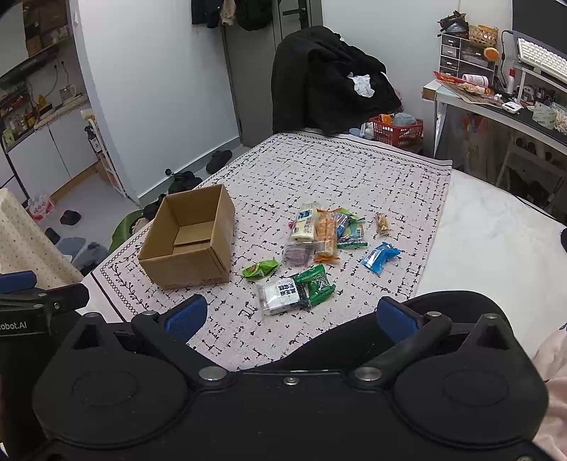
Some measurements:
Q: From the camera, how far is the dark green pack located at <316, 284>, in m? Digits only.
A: 0.410
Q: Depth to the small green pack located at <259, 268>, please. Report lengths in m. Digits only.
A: 0.465
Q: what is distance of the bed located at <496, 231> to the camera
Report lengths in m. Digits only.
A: 0.479
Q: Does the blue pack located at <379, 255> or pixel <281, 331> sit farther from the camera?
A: blue pack located at <379, 255>
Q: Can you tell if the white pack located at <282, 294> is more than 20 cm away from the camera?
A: Yes
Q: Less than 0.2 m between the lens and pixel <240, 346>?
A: No
